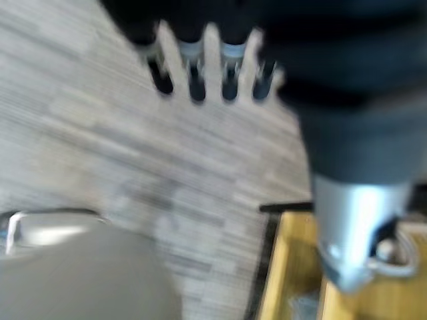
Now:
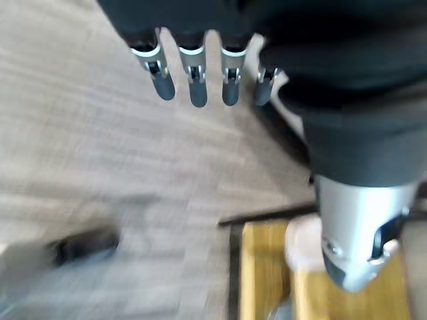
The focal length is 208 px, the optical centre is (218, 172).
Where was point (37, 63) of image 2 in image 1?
hidden
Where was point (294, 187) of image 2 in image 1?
hidden
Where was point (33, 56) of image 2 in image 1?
hidden
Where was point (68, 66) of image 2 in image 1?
hidden
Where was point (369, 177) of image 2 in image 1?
on the gripper
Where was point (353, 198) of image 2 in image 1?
on the gripper
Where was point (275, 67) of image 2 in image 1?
on the gripper
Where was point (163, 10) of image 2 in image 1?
on the gripper
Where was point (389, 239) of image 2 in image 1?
on the gripper
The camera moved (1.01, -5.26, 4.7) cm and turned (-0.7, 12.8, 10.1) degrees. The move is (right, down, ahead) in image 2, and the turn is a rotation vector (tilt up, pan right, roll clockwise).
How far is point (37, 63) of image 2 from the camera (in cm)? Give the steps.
Same point in image 1: hidden, so can't triangulate
Depth ≈ 57.3 cm
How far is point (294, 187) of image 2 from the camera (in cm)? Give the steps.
Same point in image 1: hidden, so can't triangulate
Depth ≈ 96.3 cm
